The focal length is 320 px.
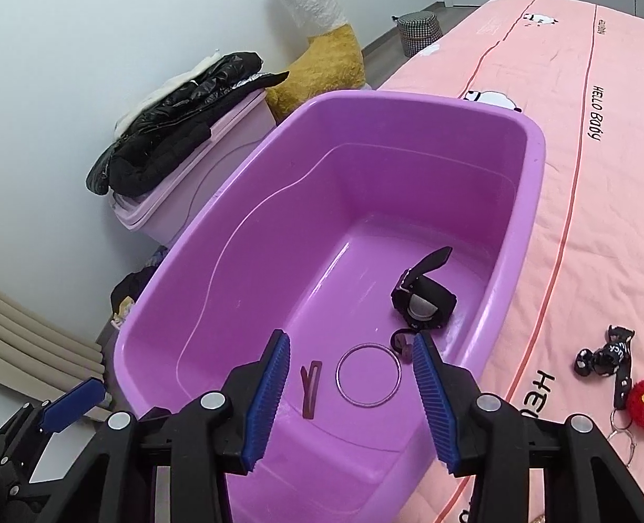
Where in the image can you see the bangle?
(369, 375)

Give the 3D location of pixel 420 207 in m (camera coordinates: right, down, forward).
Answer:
(0.120, -0.066, 0.378)

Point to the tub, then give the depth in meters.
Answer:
(533, 160), 0.185 meters

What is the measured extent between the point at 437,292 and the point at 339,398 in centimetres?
15.6

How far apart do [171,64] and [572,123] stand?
151.2 cm

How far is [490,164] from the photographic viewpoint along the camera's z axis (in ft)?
0.870

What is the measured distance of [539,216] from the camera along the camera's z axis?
0.342 metres

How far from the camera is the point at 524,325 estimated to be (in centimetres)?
29.2

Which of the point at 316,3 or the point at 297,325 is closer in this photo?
the point at 297,325

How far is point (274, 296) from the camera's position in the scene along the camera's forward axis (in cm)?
37.4

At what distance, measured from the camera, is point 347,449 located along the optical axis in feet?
0.984

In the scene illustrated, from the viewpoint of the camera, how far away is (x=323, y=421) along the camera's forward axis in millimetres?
325

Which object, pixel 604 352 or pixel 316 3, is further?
pixel 316 3

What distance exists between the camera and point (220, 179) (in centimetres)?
106.6

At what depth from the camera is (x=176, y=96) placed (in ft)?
3.159

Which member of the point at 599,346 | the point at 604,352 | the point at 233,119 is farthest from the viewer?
the point at 233,119

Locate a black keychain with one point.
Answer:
[607, 359]

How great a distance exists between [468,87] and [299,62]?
1.079 metres

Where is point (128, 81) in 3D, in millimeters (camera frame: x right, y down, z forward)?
(-862, -775, 1058)

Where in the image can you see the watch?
(423,299)

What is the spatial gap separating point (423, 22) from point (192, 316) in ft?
6.410
